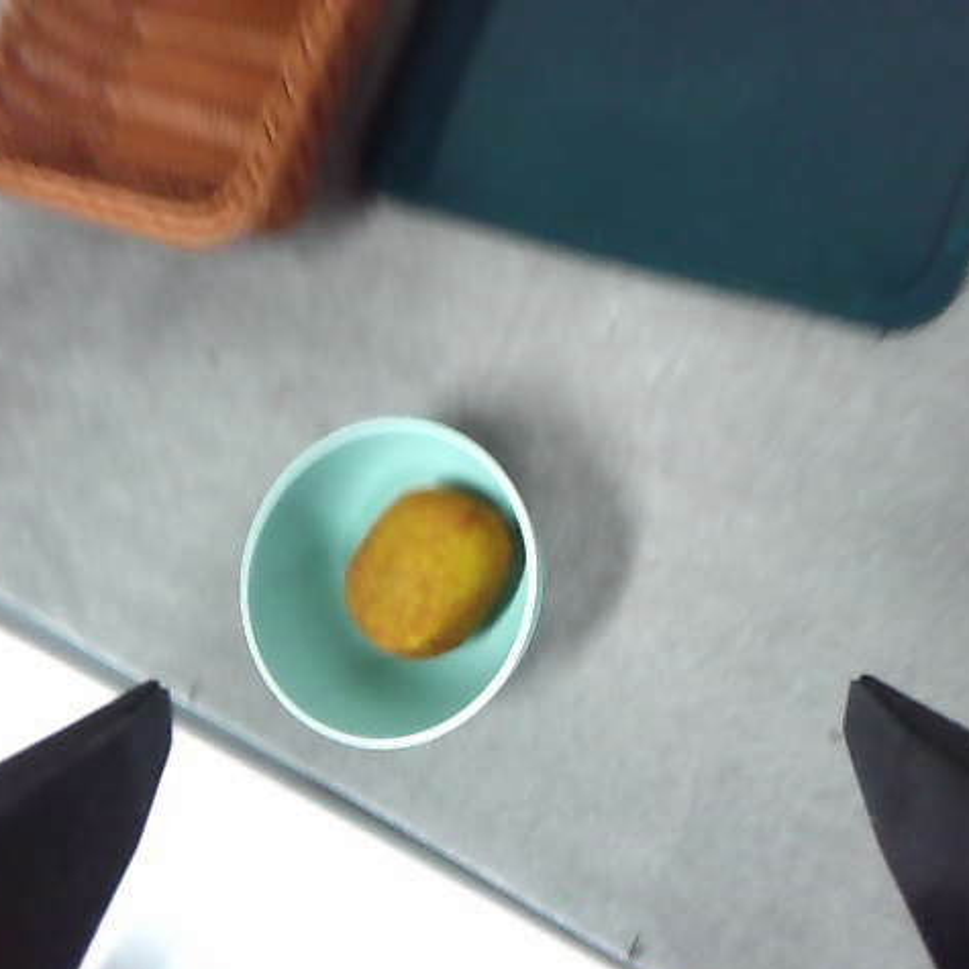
1. Tell me how much farther the gripper must advance to line up with the brown wicker basket at pixel <168, 121>.
A: 148.5 cm B: 39.9 cm C: 95.8 cm D: 61.9 cm
B: 39.9 cm
2. Is the brown wicker basket at pixel <168, 121> left or right of the robot hand?
A: left B: right
A: left
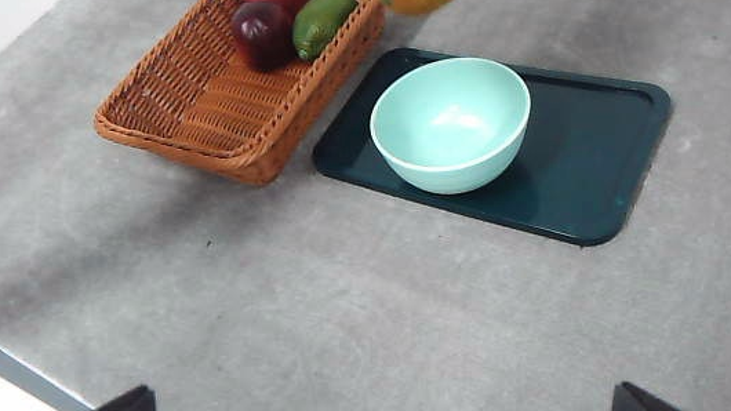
3. Tell me how much farther the gripper must advance to line up with the dark tray at pixel <570, 186>.
A: 35.1 cm B: 75.4 cm
A: 35.1 cm
4. Is the bowl at pixel <447, 126> left or right of the robot hand?
A: left B: right
B: right
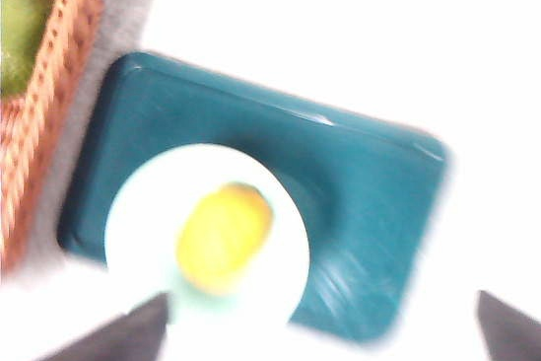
5. Tell me how much farther the gripper must advance to line up with the green fruit at pixel <27, 1>.
A: 6.7 cm B: 3.9 cm C: 11.5 cm D: 19.9 cm
D: 19.9 cm
6. Is the green fruit at pixel <27, 1> left or right of the robot hand?
A: right B: left
B: left
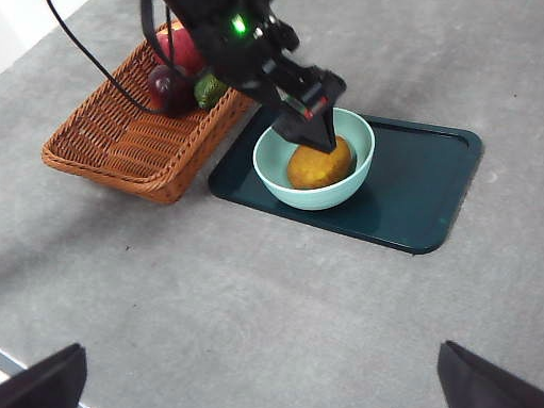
7. Tell me how much farther the gripper must advance to line up with the mint-teal bowl at pixel <273, 152>.
A: 159.9 cm B: 319.2 cm C: 80.1 cm D: 40.1 cm
D: 40.1 cm
8. Is the mint-teal bowl at pixel <273, 152> left or right of the robot hand?
A: left B: right
B: right
